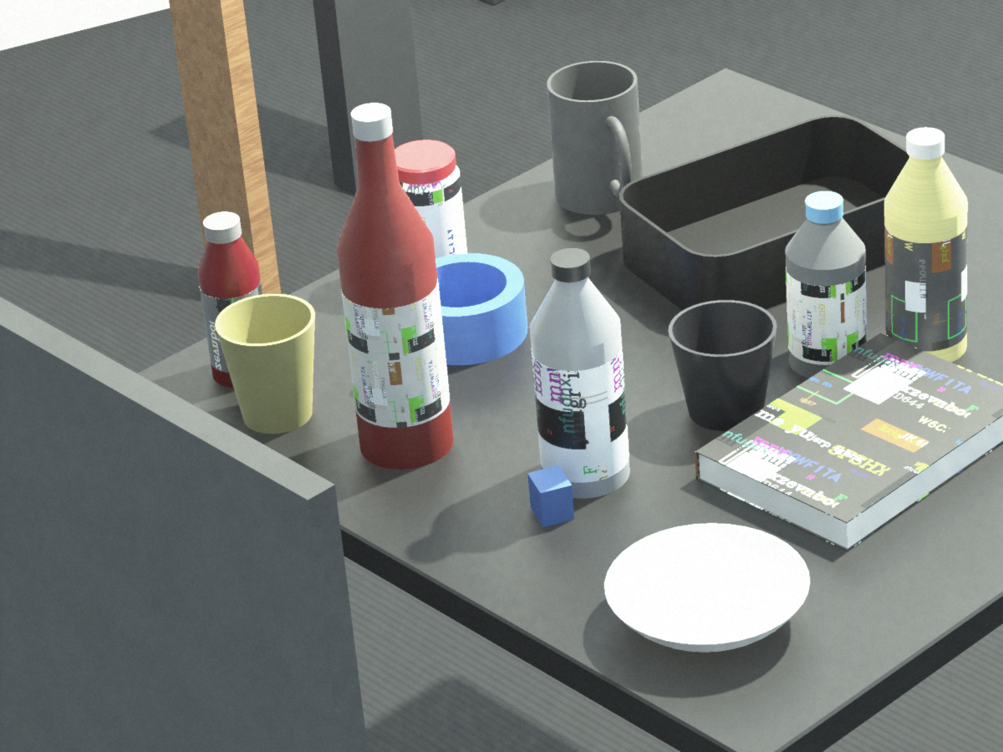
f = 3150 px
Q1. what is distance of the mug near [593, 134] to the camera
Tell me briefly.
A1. Somewhere near 9.2 feet.

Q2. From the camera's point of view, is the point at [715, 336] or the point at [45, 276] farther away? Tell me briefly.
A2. The point at [45, 276] is deeper.

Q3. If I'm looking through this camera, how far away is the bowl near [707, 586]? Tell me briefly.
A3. About 7.7 feet from the camera.

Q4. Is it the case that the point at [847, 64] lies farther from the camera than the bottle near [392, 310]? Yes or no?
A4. Yes.

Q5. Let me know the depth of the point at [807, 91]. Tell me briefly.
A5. The camera is 14.9 feet from the point at [807, 91].

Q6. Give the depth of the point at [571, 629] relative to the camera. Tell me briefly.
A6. Roughly 7.6 feet.

